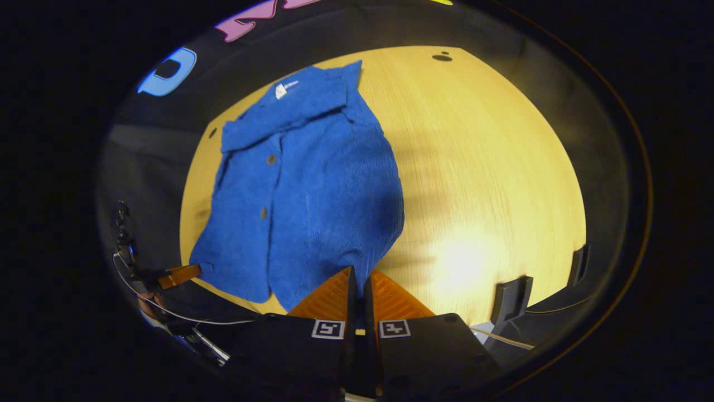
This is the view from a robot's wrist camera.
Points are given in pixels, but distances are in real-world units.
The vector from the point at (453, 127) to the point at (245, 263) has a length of 44cm.
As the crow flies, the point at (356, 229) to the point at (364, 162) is 10cm.
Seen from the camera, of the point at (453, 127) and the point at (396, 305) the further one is the point at (453, 127).
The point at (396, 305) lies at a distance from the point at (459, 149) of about 23cm.
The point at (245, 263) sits 27cm from the camera.
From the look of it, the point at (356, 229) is 21cm from the camera.
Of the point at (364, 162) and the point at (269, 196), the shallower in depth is the point at (364, 162).
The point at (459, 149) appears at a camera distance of 21cm.
